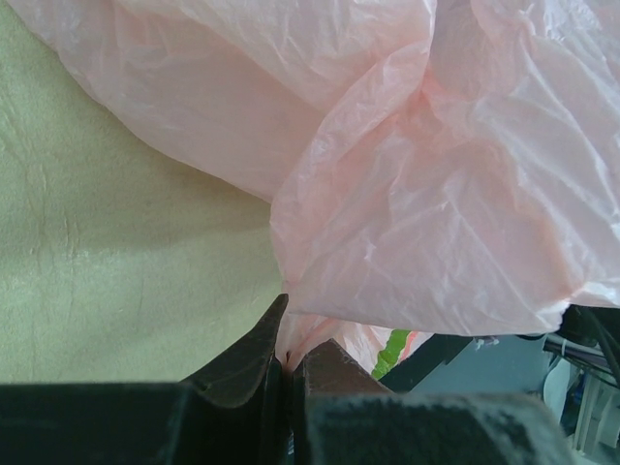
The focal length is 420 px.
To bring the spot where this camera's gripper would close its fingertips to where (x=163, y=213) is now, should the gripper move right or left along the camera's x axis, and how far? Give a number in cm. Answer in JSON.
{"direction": "left", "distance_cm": 7.0}

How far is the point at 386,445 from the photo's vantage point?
0.03 metres

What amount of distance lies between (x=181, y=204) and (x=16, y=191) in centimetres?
7.2

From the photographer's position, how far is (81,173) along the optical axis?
0.18 meters

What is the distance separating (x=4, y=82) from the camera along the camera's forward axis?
160 millimetres

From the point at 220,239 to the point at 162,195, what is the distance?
1.71 inches

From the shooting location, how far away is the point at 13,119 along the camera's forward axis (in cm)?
16.4

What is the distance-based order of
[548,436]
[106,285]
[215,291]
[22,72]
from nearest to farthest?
[548,436] → [22,72] → [106,285] → [215,291]

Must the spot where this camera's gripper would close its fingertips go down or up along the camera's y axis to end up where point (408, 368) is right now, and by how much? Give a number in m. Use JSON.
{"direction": "down", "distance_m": 0.110}

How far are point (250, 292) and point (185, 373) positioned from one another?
0.198ft

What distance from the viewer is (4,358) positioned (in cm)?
17.8

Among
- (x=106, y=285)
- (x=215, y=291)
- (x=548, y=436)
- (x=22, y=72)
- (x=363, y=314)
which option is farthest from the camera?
(x=215, y=291)

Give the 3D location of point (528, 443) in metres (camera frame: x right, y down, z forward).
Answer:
(0.017, 0.016, 0.031)

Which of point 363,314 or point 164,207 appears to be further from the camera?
point 164,207

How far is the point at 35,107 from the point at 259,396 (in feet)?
0.53

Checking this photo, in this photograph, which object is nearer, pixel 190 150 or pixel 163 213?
pixel 190 150

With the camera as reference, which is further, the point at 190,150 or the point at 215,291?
the point at 215,291

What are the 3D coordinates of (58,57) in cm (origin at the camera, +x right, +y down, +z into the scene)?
(-10.1, -7.0, 16.8)

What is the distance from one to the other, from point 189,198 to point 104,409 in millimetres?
198

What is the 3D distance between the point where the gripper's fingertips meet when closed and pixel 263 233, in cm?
11.8

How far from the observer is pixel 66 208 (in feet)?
0.60

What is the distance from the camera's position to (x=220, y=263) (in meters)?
0.24

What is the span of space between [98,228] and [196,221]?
0.05 meters

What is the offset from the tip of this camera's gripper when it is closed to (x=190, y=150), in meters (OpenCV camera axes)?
(-0.050, -0.063, 0.043)

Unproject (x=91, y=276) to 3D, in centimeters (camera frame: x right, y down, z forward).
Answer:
(-10.2, 2.1, 19.6)

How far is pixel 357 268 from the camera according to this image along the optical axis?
10.5 cm

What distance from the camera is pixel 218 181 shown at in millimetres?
231
